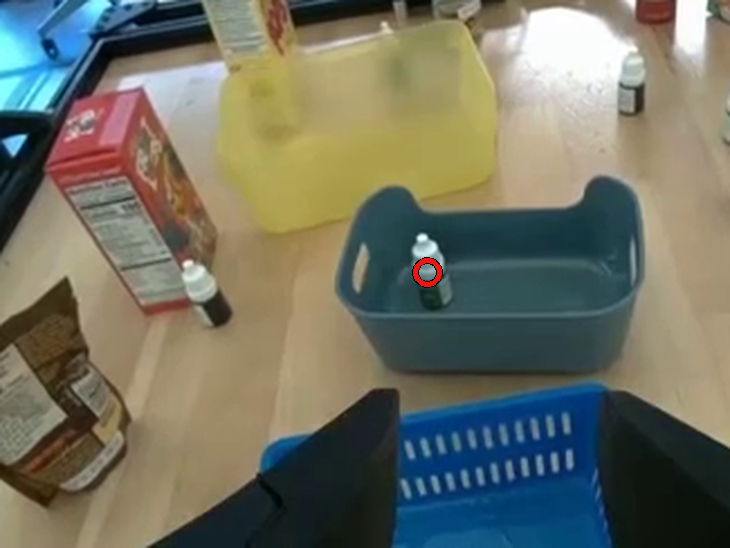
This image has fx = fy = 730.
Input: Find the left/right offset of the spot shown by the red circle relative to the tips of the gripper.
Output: 0.012 m to the left
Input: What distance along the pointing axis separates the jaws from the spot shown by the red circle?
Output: 0.294 m
